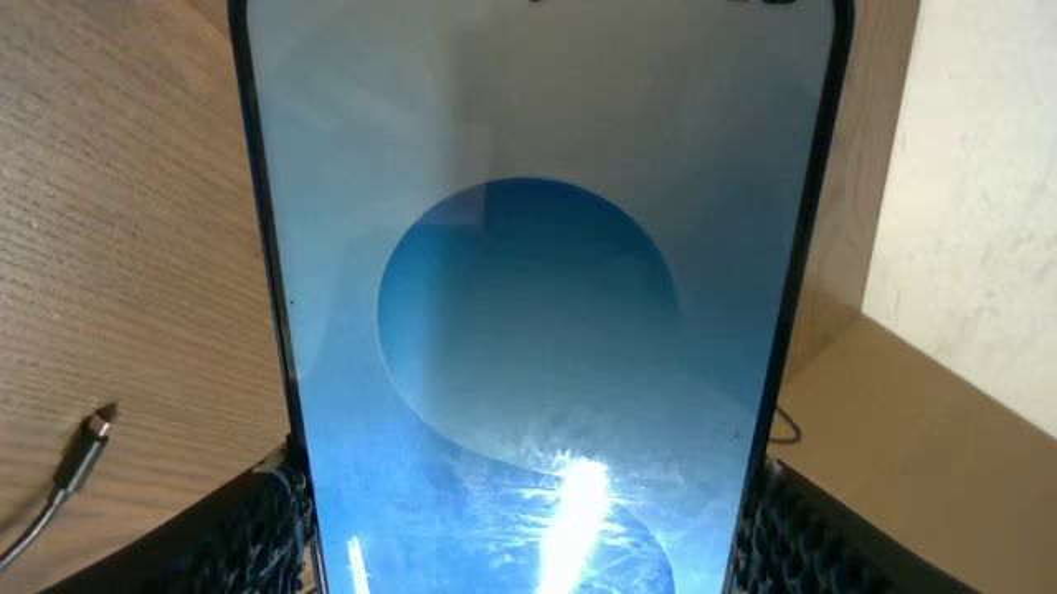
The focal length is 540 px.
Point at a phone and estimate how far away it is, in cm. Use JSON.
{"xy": [537, 164], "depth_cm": 7.2}
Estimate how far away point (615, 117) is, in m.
0.070
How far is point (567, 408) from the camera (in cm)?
8.5
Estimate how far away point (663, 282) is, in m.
0.078
